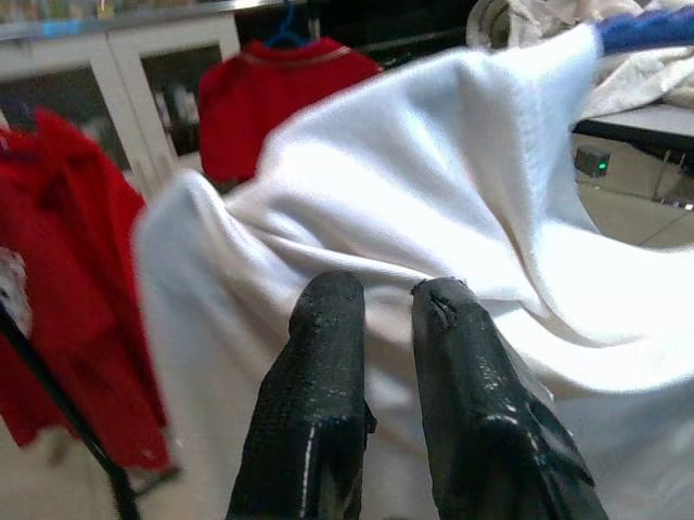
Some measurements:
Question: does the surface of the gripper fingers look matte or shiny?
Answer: They look shiny, with bright highlights along the black surface.

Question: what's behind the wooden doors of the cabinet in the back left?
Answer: Those doors are white-framed with dark glass panels, not wooden, and some blurry items show through the glass.

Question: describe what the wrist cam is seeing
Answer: A two-fingered gripper is in front of a piece of clothing on a hanger, with more garments, cabinets and a tiled floor in the background.

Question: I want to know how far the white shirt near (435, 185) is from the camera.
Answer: 105 mm

